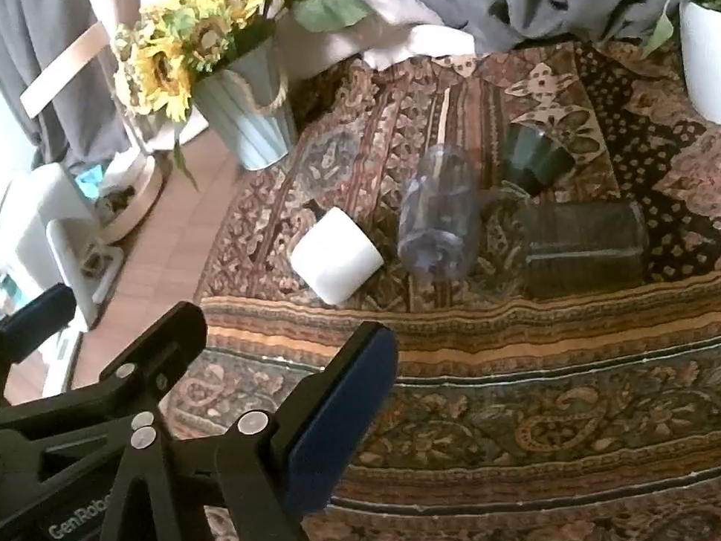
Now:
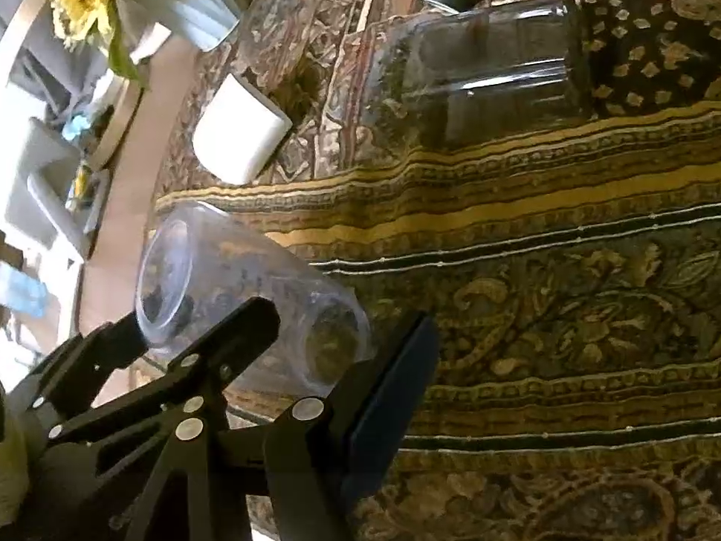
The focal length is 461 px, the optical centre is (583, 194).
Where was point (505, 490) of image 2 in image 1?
[609, 530]
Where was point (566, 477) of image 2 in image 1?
[653, 512]
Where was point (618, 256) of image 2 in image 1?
[671, 369]
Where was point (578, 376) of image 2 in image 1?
[654, 444]
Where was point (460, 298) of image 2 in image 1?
[561, 401]
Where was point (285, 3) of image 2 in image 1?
[344, 149]
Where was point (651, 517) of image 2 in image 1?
[715, 530]
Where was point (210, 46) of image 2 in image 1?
[257, 166]
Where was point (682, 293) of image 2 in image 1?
[714, 388]
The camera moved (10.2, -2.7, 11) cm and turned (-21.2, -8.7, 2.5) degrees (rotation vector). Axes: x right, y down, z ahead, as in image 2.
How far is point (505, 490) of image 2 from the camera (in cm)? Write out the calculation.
Same point in image 1: (609, 530)
Lens distortion: too large to triangulate
Estimated depth ≈ 18.3 cm
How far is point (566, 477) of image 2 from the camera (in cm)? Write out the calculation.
Same point in image 1: (653, 512)
Lens distortion: too large to triangulate
Estimated depth ≈ 18.2 cm
